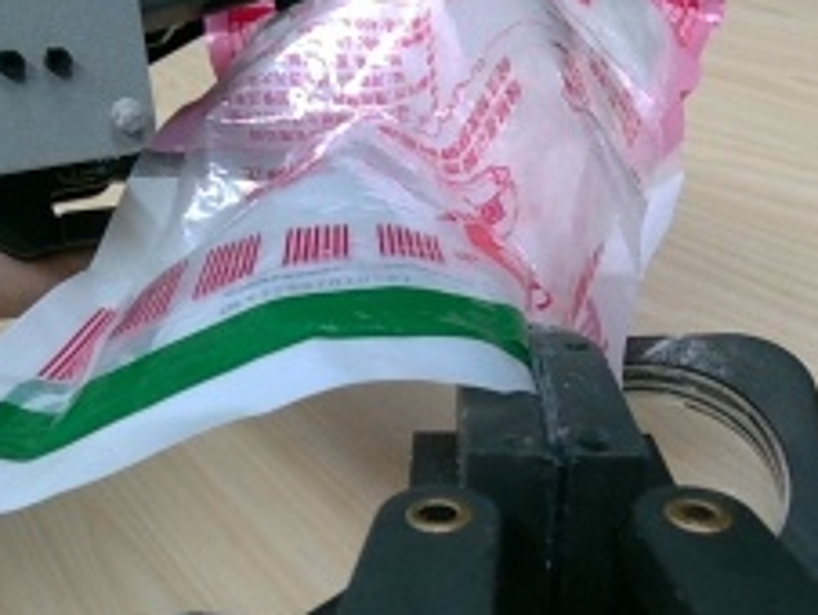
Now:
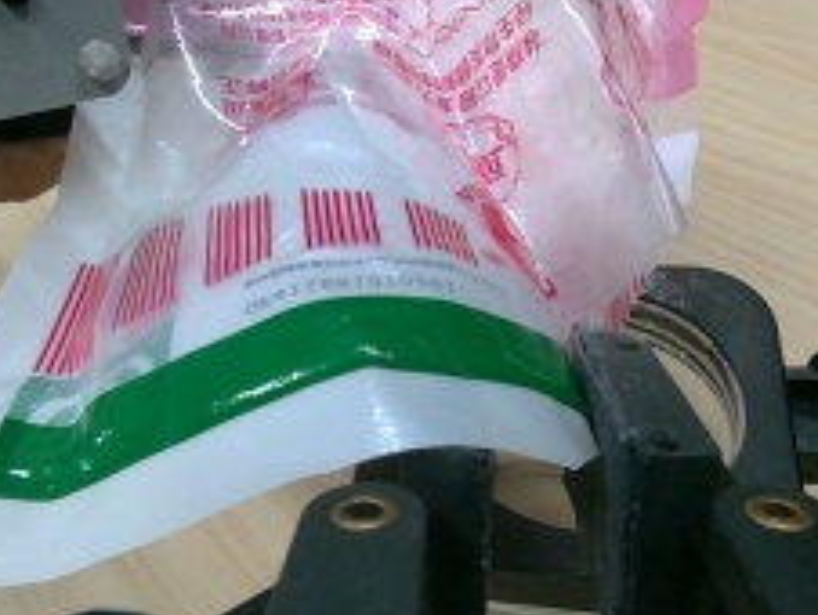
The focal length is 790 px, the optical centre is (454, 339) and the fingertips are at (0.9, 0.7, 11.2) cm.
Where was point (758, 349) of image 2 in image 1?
[800, 416]
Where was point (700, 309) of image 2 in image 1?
[741, 376]
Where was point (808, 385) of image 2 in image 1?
out of view
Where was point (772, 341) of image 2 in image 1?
[813, 408]
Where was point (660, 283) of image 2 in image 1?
[700, 352]
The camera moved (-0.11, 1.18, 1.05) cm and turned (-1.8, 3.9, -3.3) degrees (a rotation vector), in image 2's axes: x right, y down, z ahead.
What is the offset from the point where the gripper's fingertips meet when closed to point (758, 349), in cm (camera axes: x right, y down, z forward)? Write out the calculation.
Same point in image 1: (800, 416)
Lens distortion: small
Without the rotation = (800, 416) rotated by (1.8, -3.9, 3.3) degrees = (733, 407)
Disparity in y = 407 - 349 = 58 px
Pixels from centre = 407 - 339 = 68 px
Depth = (focal length * move down - pixels from centre * move ahead) / disparity = (790 * 1.18 - 68 * 1.05) / 58 = (932.2 - 71.4) / 58 = 860.8 / 58 = 14.8 cm
Right of the camera = (x - centre x) * depth / focal length = (758 - 454) * 14.8 / 790 = 5.7 cm
Down from the camera = (y - centre y) * depth / focal length = (349 - 339) * 14.8 / 790 = 0.2 cm
Offset = (right, down, depth) - fingertips = (5.7, 0.2, 14.8) - (0.9, 0.7, 11.2) = (4.8, -0.5, 3.6) cm
Between the fingers? no
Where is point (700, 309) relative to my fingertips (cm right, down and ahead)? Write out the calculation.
Same point in image 1: (741, 376)
Lens distortion: small
Without the rotation = (741, 376) rotated by (1.8, -3.9, 3.3) degrees = (679, 365)
Disparity in y = 365 - 309 = 56 px
Pixels from centre = 365 - 339 = 26 px
Depth = (focal length * move down - pixels from centre * move ahead) / disparity = (790 * 1.18 - 26 * 1.05) / 56 = (932.2 - 27.3) / 56 = 904.9 / 56 = 16.2 cm
Right of the camera = (x - centre x) * depth / focal length = (700 - 454) * 16.2 / 790 = 5.0 cm
Down from the camera = (y - centre y) * depth / focal length = (309 - 339) * 16.2 / 790 = -0.6 cm
Offset = (right, down, depth) - fingertips = (5.0, -0.6, 16.2) - (0.9, 0.7, 11.2) = (4.1, -1.3, 5.0) cm
Between the fingers? no
